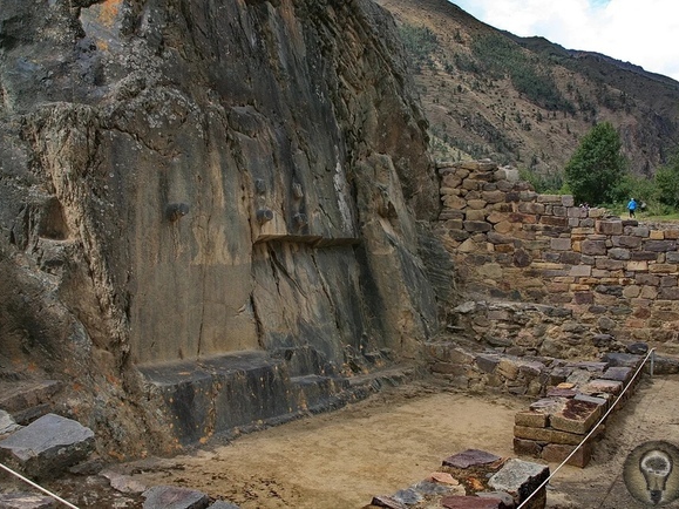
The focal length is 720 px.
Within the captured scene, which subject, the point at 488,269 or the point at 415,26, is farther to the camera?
the point at 415,26

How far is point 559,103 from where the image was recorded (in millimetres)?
63673

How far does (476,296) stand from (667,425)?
4349mm

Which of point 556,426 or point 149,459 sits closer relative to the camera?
point 149,459

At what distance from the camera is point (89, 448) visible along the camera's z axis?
4.70 m

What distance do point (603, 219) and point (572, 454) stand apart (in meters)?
6.41

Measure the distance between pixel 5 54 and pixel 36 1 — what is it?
579 mm

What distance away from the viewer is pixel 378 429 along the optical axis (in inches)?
295

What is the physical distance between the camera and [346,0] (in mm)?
11071

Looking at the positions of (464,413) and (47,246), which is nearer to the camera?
(47,246)

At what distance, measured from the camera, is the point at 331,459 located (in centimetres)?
630

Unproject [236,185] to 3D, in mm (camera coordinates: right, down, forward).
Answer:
(-1095, -728, 7630)

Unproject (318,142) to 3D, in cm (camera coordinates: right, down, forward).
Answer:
(-28, -149, 956)

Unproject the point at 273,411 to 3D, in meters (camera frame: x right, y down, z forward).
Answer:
(-0.65, 1.56, 7.15)

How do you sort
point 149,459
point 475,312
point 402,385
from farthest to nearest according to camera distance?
1. point 475,312
2. point 402,385
3. point 149,459

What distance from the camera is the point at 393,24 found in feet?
42.4

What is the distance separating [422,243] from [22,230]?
7452 millimetres

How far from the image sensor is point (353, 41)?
37.1 ft

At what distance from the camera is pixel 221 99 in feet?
25.4

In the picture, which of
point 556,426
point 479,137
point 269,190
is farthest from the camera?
point 479,137

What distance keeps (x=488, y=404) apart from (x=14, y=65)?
6.66 metres

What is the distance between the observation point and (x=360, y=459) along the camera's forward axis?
6.40m

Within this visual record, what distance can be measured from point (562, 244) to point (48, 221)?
8801 millimetres
